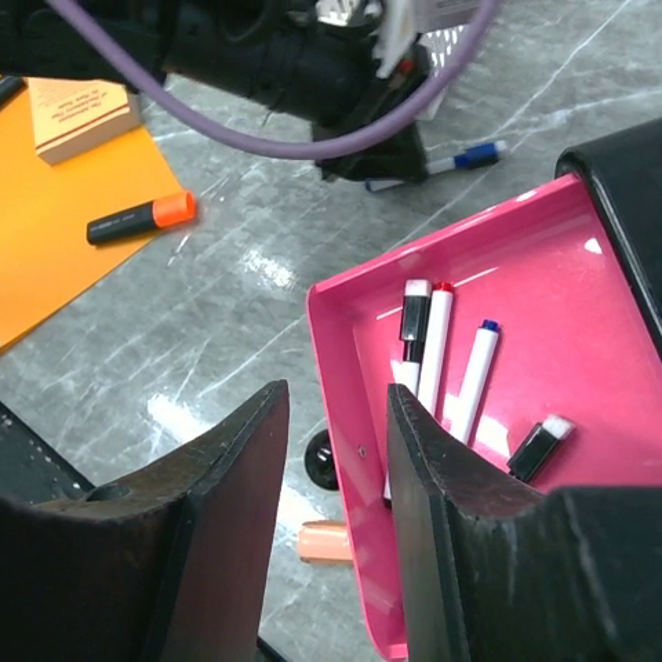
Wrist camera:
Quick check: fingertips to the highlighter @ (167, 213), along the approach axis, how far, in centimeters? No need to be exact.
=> Approximately 29cm.
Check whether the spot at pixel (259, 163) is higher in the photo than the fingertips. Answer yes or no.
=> Yes.
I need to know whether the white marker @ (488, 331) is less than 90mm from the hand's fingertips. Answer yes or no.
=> No
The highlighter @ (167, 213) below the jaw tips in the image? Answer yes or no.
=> No.
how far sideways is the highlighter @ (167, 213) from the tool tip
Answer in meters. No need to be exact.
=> Best guess: 0.16m left.
